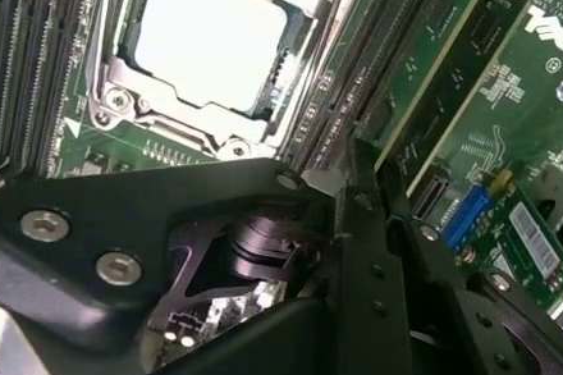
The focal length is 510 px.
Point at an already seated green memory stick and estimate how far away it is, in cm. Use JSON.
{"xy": [433, 60], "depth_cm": 15.5}
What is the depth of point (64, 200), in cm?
8.0
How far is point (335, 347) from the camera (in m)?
0.074
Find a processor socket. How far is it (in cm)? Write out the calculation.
Location: (209, 21)
Edge pixels: (106, 6), (331, 45)
Size in pixels = √((331 - 106)² + (45 - 6)²) = 228 px
True size ≈ 7.5 cm
Distance = focal length × true size / size in pixels = 510 × 7.5 / 228 = 16.8 cm
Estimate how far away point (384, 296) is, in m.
0.090
